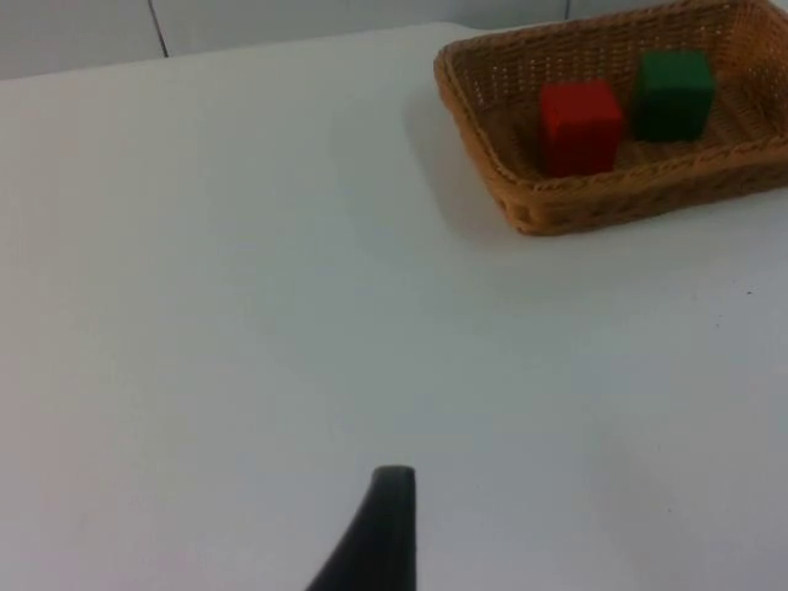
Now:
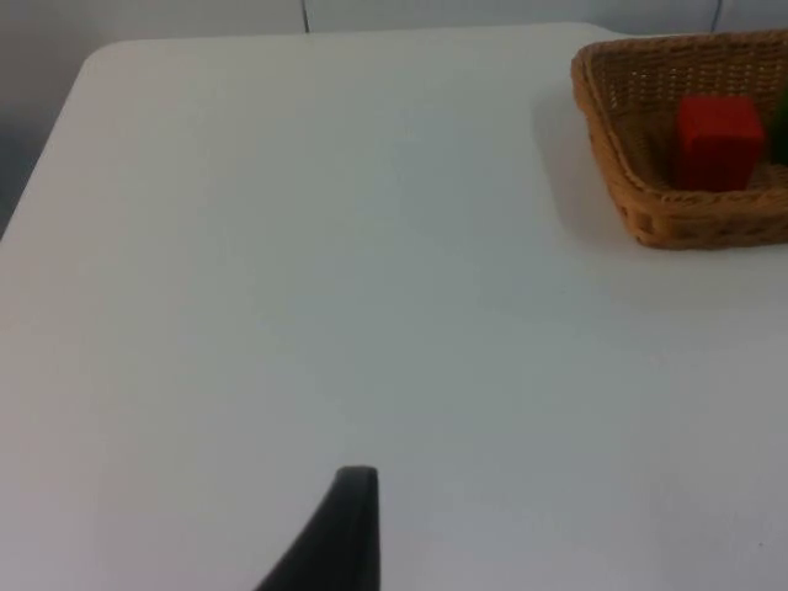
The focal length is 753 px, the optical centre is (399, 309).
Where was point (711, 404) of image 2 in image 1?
[605, 381]
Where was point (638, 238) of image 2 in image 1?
[519, 228]
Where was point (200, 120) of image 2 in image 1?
[61, 159]
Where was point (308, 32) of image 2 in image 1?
[168, 56]
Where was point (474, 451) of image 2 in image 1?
[386, 462]
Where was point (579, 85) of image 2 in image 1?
[443, 85]
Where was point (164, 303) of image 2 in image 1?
[43, 357]
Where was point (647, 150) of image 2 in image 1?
[517, 142]
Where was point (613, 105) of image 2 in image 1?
[480, 101]
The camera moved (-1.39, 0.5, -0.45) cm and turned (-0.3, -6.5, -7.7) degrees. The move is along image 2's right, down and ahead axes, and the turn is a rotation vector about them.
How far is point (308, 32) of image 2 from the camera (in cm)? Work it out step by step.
In image 1: (168, 56)
Lens distortion: small
With the camera's turn undone = (168, 56) rotated by (0.3, 6.5, 7.7) degrees = (293, 36)
Parallax in x = 293 - 308 = -15 px
Pixels from centre = 293 - 399 = -106 px
Depth = (focal length · move right - pixels from centre · move ahead) / parallax = (753 · (-1.39) - (-106) · (-0.45)) / (-15) = (-1046.67 - 47.7) / (-15) = -1094.37 / (-15) = 73.0 cm
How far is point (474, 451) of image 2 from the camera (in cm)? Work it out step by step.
In image 1: (386, 462)
Lens distortion: small
With the camera's turn undone = (386, 462) rotated by (0.3, 6.5, 7.7) degrees = (451, 461)
Parallax in x = 451 - 474 = -23 px
Pixels from centre = 451 - 399 = 52 px
Depth = (focal length · move right - pixels from centre · move ahead) / parallax = (753 · (-1.39) - 52 · (-0.45)) / (-23) = (-1046.67 - (-23.4)) / (-23) = -1023.27 / (-23) = 44.5 cm
